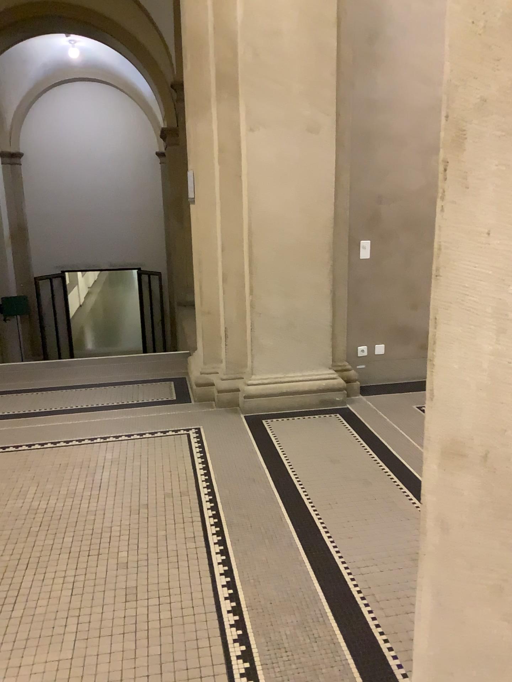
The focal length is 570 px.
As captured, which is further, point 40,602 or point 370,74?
point 370,74

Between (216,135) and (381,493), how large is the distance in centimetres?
271

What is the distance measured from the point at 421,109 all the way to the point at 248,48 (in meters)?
1.51

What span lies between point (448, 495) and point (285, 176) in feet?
10.8

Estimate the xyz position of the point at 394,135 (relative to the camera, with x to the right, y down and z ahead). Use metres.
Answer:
(1.10, -1.56, 4.47)

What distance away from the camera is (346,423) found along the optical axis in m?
4.07

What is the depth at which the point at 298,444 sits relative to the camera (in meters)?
3.73

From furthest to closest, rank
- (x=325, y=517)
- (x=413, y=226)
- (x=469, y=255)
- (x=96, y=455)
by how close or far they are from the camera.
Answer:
(x=413, y=226) > (x=96, y=455) > (x=325, y=517) > (x=469, y=255)

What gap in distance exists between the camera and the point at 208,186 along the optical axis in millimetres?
4328

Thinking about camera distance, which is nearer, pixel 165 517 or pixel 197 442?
pixel 165 517

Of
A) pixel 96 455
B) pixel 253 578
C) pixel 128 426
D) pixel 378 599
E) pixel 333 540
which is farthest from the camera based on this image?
pixel 128 426

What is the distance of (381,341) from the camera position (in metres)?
4.83

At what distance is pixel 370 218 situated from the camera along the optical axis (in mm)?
4555

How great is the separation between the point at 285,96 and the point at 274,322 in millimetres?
1595

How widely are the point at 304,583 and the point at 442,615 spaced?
4.41 ft

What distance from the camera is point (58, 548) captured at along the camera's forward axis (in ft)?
8.71

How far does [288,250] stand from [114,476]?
198 cm

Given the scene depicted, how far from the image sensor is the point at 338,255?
444 cm

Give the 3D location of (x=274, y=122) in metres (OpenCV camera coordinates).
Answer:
(0.14, -1.46, 3.93)

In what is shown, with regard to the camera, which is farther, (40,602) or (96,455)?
(96,455)

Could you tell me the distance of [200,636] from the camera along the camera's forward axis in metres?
2.10

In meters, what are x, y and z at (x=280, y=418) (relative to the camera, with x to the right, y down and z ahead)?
(0.19, 0.63, 4.20)

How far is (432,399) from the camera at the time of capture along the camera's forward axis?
1090mm
